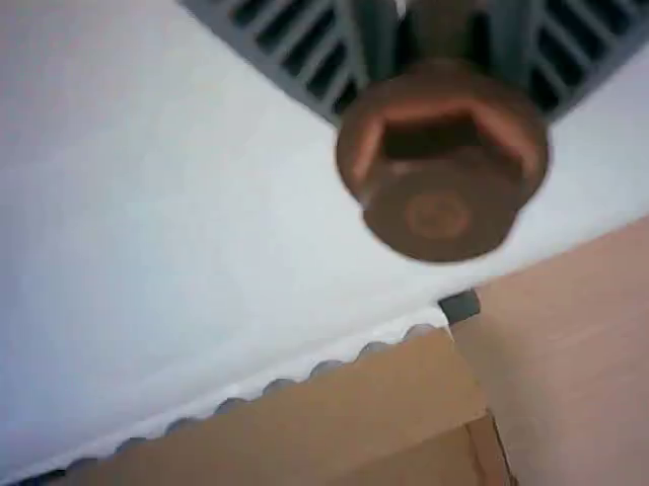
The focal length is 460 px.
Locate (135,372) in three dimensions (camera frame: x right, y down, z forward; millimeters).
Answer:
(-94, 71, 245)

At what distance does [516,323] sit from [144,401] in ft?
0.625

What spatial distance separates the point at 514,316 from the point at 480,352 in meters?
0.026

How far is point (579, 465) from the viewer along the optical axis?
19.8 centimetres

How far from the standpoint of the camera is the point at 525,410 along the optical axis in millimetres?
210

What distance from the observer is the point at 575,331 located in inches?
8.73

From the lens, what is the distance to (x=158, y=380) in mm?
241

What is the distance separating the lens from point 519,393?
213mm

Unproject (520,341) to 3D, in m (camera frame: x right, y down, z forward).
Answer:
(0.100, 0.050, 0.223)

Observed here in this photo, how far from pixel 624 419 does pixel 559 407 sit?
0.027m

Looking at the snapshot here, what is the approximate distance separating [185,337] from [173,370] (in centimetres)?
1.7

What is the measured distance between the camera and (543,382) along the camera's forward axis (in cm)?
21.5

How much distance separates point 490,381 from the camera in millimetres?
217

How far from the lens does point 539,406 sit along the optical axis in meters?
0.210

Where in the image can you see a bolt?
[441,167]
